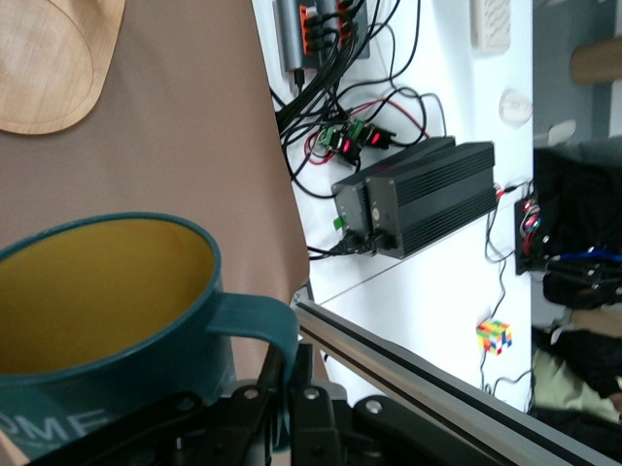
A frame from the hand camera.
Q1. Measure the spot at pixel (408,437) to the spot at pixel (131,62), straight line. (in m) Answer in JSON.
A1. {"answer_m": 0.444}

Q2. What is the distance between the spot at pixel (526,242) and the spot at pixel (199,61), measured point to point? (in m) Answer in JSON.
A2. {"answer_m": 0.866}

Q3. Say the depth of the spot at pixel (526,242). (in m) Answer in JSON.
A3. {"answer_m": 0.944}

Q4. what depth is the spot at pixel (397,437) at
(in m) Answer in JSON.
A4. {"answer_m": 0.099}

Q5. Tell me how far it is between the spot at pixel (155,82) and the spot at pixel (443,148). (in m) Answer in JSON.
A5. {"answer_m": 0.453}

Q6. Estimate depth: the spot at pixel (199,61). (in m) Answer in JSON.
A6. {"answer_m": 0.440}

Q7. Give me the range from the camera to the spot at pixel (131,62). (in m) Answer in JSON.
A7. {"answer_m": 0.400}

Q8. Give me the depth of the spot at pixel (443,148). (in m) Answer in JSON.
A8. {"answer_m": 0.637}

